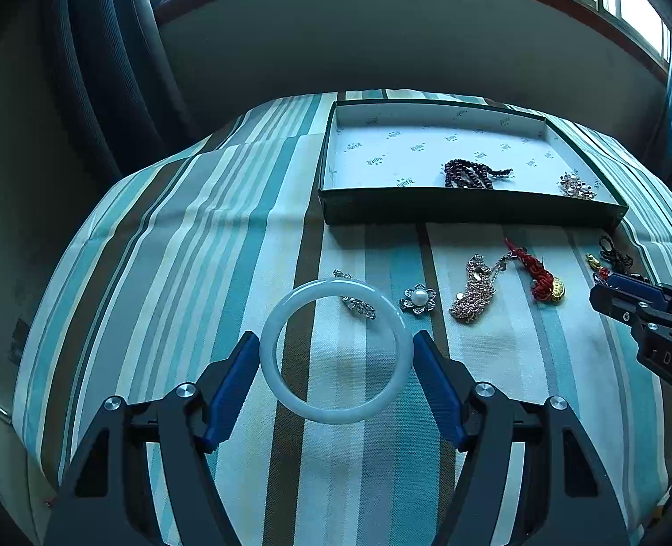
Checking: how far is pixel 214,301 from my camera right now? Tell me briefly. The depth is 18.8 cm.
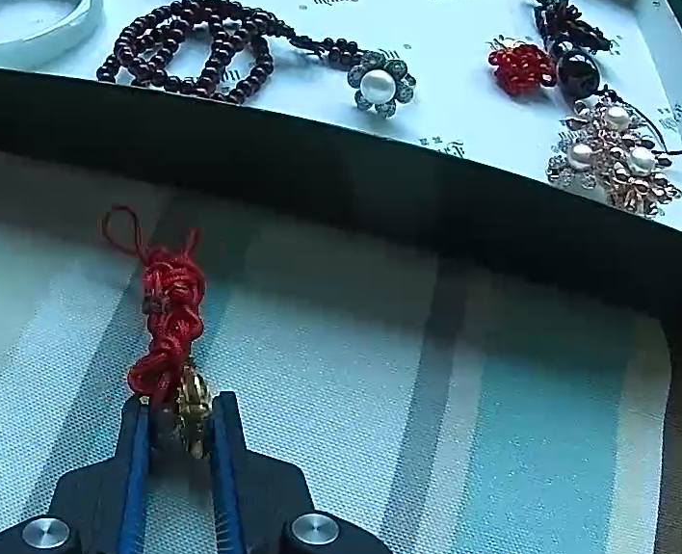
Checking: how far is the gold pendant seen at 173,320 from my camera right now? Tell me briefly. The depth is 12.2 cm.
